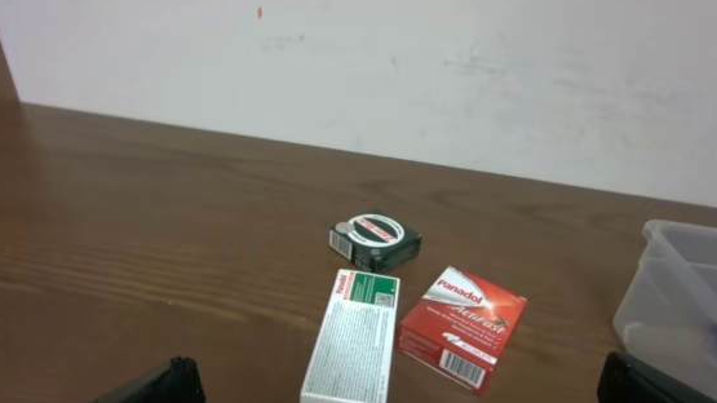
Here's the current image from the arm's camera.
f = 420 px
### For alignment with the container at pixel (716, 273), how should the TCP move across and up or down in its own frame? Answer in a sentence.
In the tool frame, pointing the fingers straight at the container at pixel (716, 273) calls for a shift of 265mm right and 109mm down.

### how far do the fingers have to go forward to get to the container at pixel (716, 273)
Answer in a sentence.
Along where the gripper points, the separation between its tips and the container at pixel (716, 273) is 218mm.

